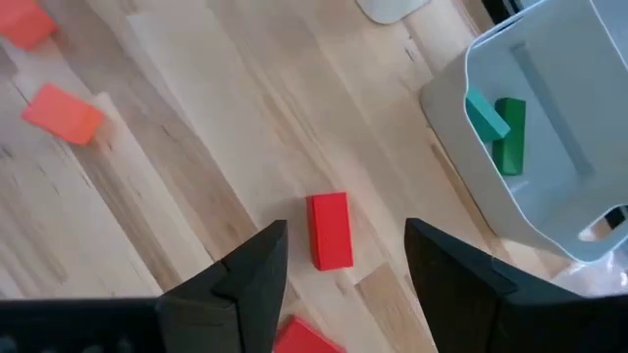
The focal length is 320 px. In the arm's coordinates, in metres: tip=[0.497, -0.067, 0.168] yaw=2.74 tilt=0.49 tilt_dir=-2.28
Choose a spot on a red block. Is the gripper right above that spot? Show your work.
Red block: at (330, 228)
Spot straight below the gripper: (301, 219)
Gap right in the image ~ 0.020 m
Gap up in the image ~ -0.007 m
Image right, in the arm's axes = (cos(yaw), sin(yaw)) = (cos(2.74), sin(2.74)) = (-0.920, 0.391)
Image up, in the arm's axes = (-sin(yaw), cos(yaw)) = (-0.391, -0.920)
Move = gap right * image right + gap up * image up = 0.020 * (-0.920, 0.391) + (-0.007) * (-0.391, -0.920) = (-0.016, 0.014) m
Target = tip + move = (0.497, -0.067) + (-0.016, 0.014) = (0.481, -0.053) m
Distance to move = sqrt((-0.016)**2 + 0.014**2) = 0.021 m
Lined up (within 0.02 m)? 0.021 >= 0.02, so no
